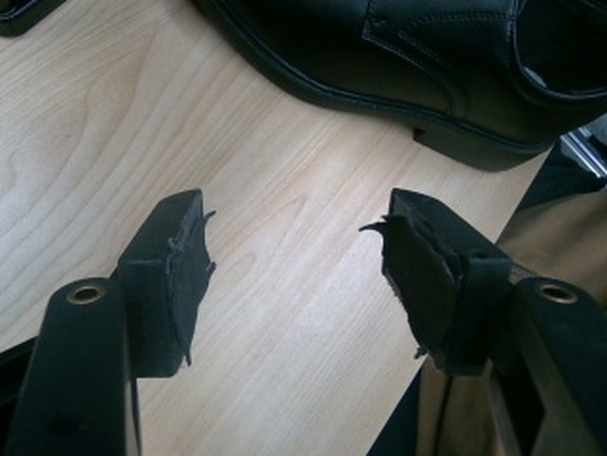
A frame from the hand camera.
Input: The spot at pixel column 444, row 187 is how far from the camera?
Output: 29.5 centimeters
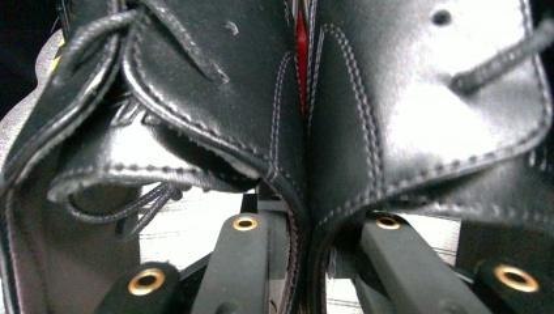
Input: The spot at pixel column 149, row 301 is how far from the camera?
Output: 5.1 centimeters
